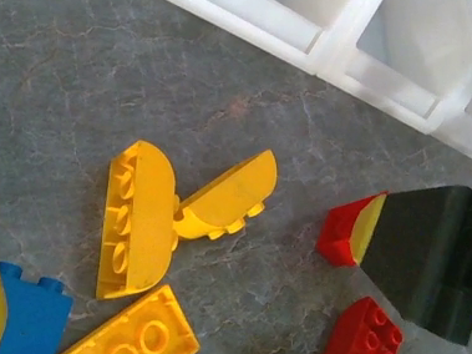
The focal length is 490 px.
Before grasping the blue brick near x=30, y=323, does the gripper need to go left? (Y/N)

Y

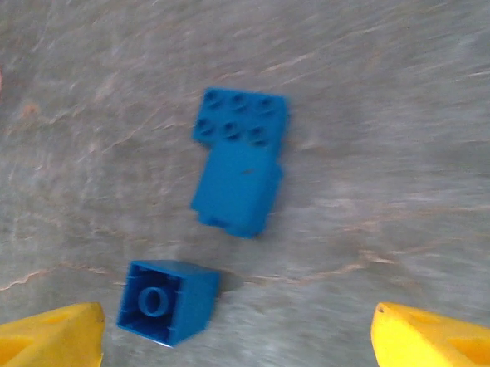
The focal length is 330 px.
Before grasping the lone brick near x=168, y=300, does the gripper need to go left? (Y/N)

Y

